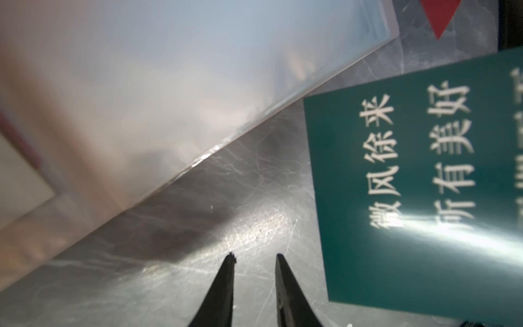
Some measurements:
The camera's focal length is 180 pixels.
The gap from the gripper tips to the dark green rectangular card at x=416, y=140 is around 3.4 inches.
